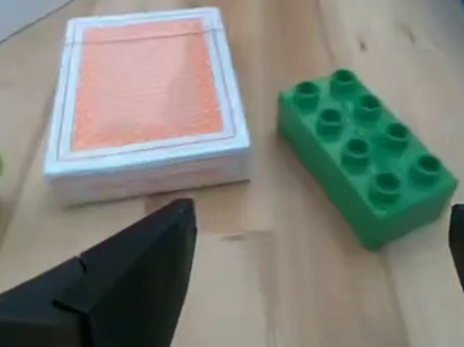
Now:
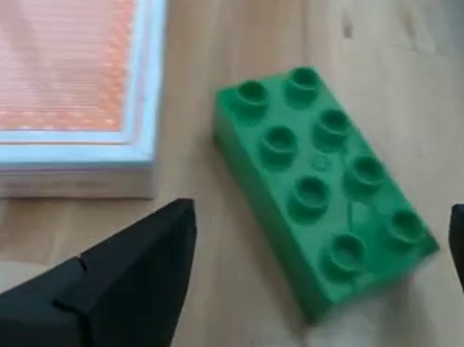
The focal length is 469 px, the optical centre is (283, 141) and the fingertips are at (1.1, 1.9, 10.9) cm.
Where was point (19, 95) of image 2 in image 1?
[146, 119]
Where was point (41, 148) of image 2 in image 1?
[173, 149]
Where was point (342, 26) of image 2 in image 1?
[357, 43]
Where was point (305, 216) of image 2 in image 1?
[355, 166]
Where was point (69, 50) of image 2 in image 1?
[171, 85]
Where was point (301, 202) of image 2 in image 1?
[351, 155]
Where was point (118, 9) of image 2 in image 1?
[196, 53]
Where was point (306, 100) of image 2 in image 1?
[345, 92]
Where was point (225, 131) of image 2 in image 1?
[289, 122]
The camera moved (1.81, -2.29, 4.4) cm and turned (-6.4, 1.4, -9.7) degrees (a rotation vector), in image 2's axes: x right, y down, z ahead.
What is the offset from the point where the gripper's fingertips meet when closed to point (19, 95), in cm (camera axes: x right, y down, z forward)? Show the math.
Match in image 1: (146, 119)
Lens distortion: small
With the camera's turn undone = (146, 119) rotated by (6.4, -1.4, 9.7) degrees = (142, 41)
Disparity in x = 142 - 19 = 123 px
Pixels from centre = 142 - 283 = -141 px
Depth = (focal length · move right - pixels from centre · move ahead) / disparity = (469 · 1.81 - (-141) · 4.4) / 123 = (848.89 - (-620.4)) / 123 = 1469.29 / 123 = 11.9 cm
Right of the camera = (x - centre x) · depth / focal length = (19 - 283) · 11.9 / 469 = -6.7 cm
Down from the camera = (y - centre y) · depth / focal length = (95 - 141) · 11.9 / 469 = -1.2 cm
From the fingertips = (right, down, depth) - fingertips = (-6.7, -1.2, 11.9) - (1.1, 1.9, 10.9) = (-7.8, -3.1, 1.0) cm
Between the fingers? no
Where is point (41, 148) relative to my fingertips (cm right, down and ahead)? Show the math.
Match in image 1: (173, 149)
Lens distortion: small
With the camera's turn undone = (173, 149) rotated by (6.4, -1.4, 9.7) degrees = (165, 77)
Disparity in x = 165 - 41 = 124 px
Pixels from centre = 165 - 283 = -118 px
Depth = (focal length · move right - pixels from centre · move ahead) / disparity = (469 · 1.81 - (-118) · 4.4) / 124 = (848.89 - (-519.2)) / 124 = 1368.09 / 124 = 11.0 cm
Right of the camera = (x - centre x) · depth / focal length = (41 - 283) · 11.0 / 469 = -5.7 cm
Down from the camera = (y - centre y) · depth / focal length = (148 - 141) · 11.0 / 469 = 0.2 cm
From the fingertips = (right, down, depth) - fingertips = (-5.7, 0.2, 11.0) - (1.1, 1.9, 10.9) = (-6.8, -1.7, 0.1) cm
Between the fingers? no
